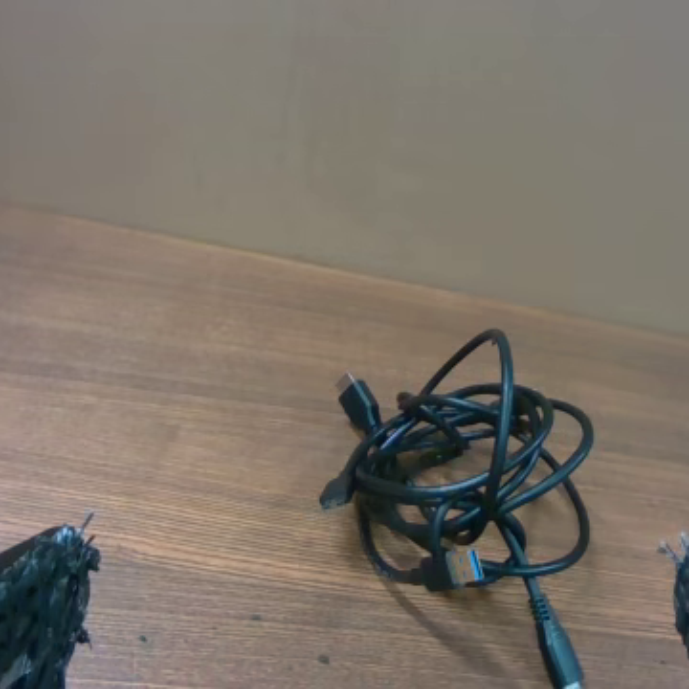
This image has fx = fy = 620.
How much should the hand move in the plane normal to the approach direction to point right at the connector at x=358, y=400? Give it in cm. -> left by 2.1 and down by 13.3
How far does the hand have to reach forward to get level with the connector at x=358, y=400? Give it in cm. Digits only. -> 26.8
